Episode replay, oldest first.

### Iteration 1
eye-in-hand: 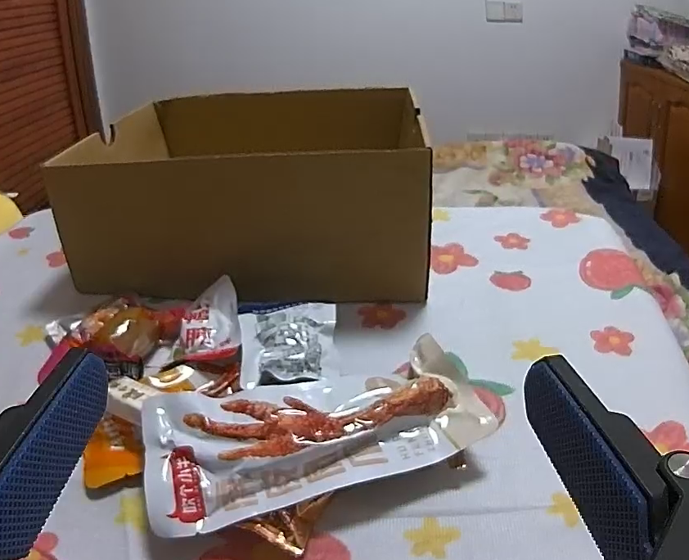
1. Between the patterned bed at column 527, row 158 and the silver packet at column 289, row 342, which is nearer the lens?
the silver packet
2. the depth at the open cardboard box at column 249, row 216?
35 cm
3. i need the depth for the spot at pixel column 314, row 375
28 cm
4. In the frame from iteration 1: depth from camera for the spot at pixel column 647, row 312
35 cm
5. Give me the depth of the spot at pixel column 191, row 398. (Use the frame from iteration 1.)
24 cm

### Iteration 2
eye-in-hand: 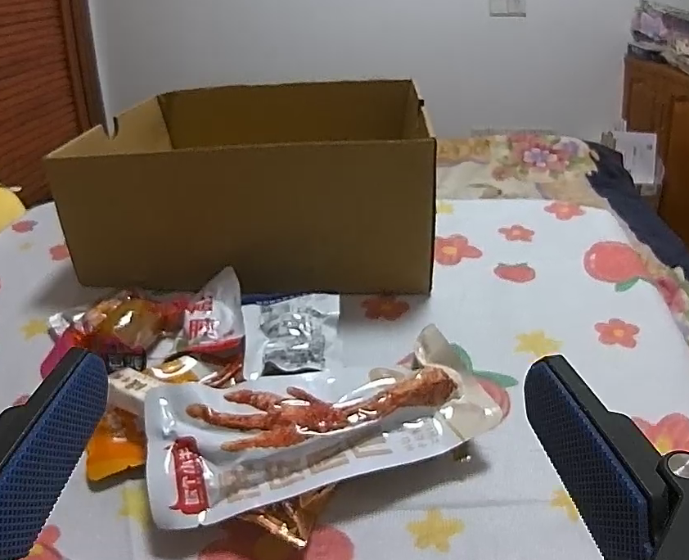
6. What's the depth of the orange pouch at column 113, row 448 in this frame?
25 cm

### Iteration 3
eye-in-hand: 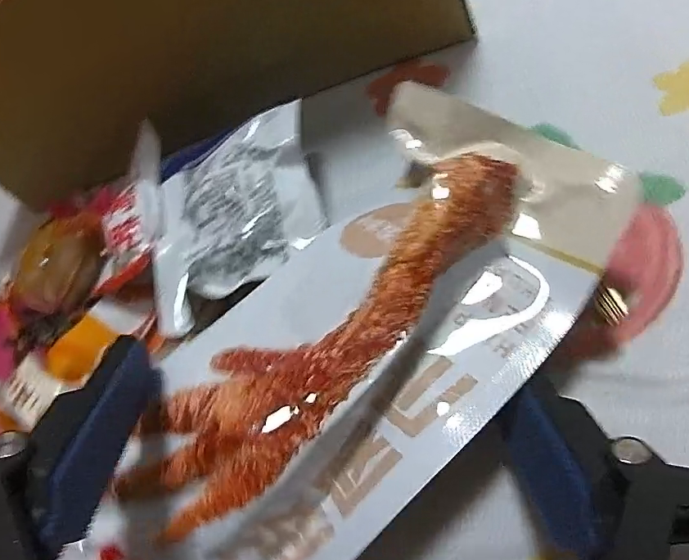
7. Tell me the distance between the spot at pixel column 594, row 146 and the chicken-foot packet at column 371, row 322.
10 cm
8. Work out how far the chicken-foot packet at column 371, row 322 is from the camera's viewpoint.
10 cm
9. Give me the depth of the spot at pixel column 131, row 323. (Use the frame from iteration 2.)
31 cm
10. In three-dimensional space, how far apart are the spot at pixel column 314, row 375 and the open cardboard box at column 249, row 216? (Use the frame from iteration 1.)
13 cm
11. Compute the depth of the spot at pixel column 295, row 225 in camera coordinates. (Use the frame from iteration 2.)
36 cm
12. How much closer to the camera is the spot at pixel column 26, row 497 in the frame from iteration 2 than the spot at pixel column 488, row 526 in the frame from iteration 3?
4 cm
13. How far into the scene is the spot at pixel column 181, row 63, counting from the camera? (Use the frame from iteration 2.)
209 cm
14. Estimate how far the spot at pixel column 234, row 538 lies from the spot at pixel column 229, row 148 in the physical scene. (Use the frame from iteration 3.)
12 cm
